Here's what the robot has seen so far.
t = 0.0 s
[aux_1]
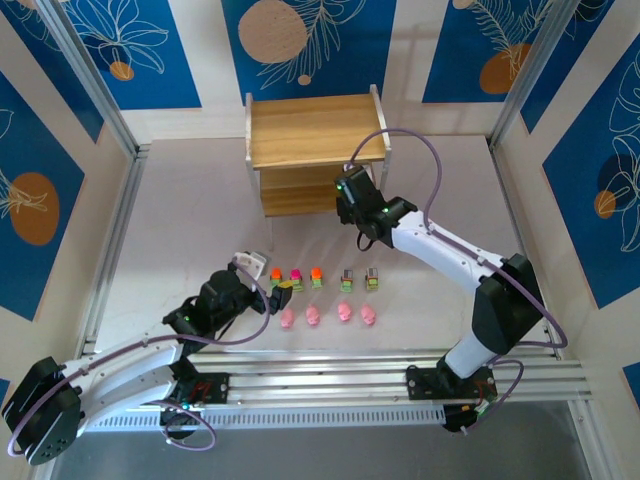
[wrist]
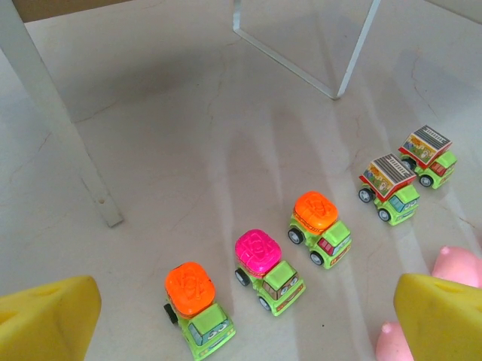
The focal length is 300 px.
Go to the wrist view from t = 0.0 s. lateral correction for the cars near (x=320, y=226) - Right
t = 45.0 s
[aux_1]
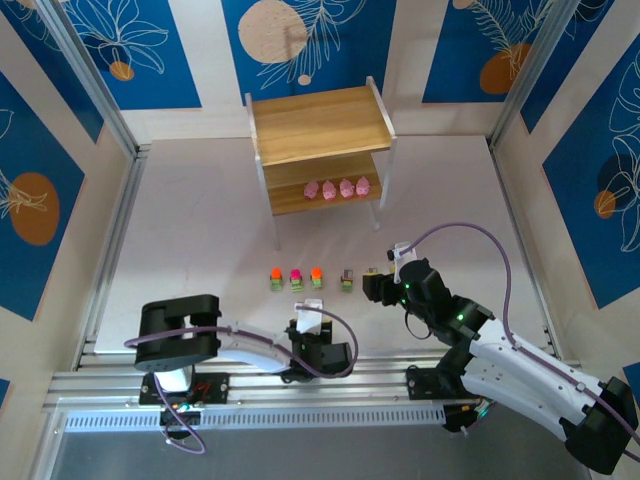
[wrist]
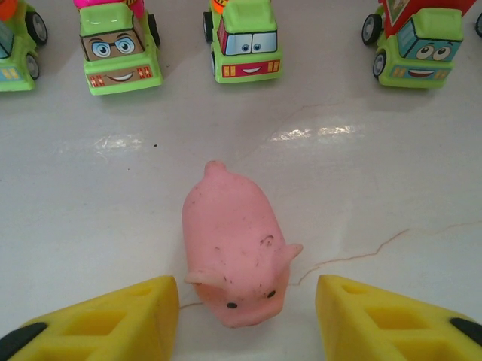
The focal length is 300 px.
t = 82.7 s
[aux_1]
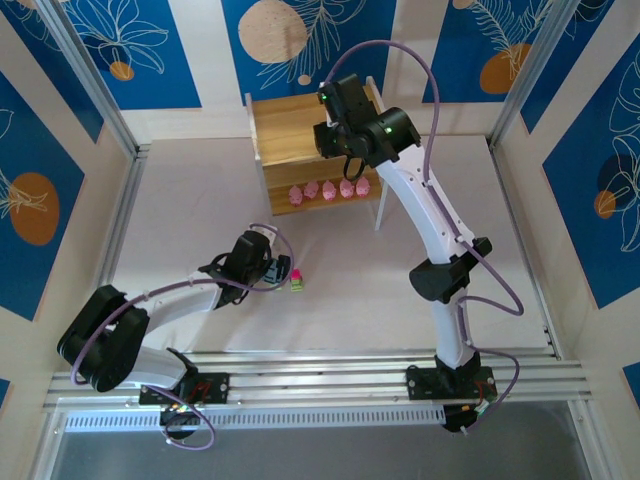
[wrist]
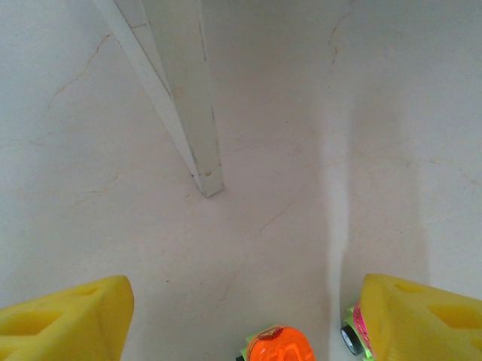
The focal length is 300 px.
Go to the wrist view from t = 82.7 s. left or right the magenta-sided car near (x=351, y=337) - Right
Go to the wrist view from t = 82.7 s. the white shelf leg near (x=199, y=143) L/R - Left
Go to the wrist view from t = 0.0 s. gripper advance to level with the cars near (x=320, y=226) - 0.10 m
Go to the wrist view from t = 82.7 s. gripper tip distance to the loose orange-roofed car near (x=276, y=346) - 0.04 m
